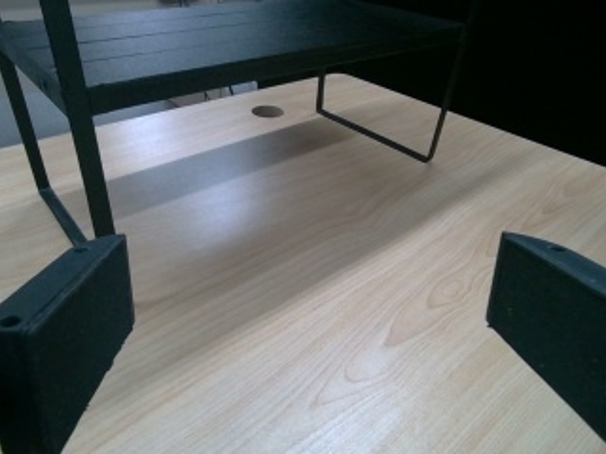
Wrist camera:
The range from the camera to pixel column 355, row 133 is 758 mm.
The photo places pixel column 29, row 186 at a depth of 513 mm.
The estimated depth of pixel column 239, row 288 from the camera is 396 mm.
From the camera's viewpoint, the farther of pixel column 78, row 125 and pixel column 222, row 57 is pixel column 222, row 57.
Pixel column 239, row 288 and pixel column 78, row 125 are 214 mm apart.
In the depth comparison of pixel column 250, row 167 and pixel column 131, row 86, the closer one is pixel column 131, row 86.
